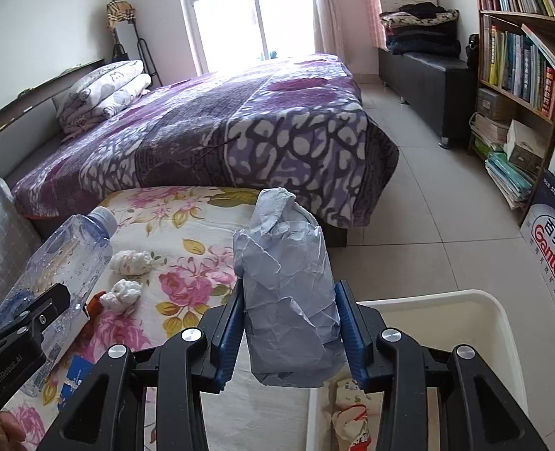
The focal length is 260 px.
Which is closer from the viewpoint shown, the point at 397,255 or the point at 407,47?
the point at 397,255

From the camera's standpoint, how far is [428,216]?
27.06 inches

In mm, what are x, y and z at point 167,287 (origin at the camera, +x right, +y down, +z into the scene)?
(-153, 85, 323)

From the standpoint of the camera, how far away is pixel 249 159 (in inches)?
19.50

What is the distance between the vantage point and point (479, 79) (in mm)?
661

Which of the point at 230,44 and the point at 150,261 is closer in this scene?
the point at 150,261

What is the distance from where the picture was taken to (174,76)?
89.62 inches

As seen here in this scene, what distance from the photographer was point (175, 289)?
31.8 cm

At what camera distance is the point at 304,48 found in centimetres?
202.0

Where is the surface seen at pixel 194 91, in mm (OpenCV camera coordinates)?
(-397, -622, 1035)

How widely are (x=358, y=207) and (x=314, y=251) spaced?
0.43 m

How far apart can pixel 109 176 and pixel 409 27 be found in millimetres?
1768

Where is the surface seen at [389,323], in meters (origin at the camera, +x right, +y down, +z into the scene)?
(0.126, 0.112, 0.256)

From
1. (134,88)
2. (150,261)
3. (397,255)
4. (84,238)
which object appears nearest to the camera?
(84,238)

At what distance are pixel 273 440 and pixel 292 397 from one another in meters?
0.05

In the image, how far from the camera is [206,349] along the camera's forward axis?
0.07 metres

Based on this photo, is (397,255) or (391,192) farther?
(391,192)

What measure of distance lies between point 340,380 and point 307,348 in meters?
0.39

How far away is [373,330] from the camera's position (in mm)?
79

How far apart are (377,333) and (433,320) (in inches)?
9.58

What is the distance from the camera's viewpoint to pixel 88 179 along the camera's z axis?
0.63 meters

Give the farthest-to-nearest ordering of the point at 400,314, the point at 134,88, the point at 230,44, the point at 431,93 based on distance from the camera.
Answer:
the point at 230,44 > the point at 134,88 > the point at 431,93 > the point at 400,314

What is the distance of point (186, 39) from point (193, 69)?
0.36m
